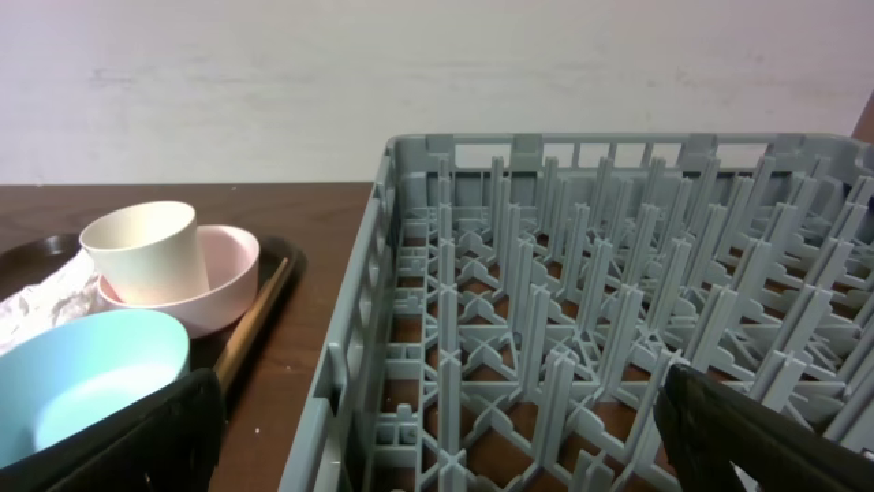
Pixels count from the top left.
Q1. Horizontally, is the chopstick located at <232, 356> to the left or right of the gripper in the frame?
A1. left

Q2. Does the gripper lie to the left of the bowl located at <208, 312>?
A2. nope

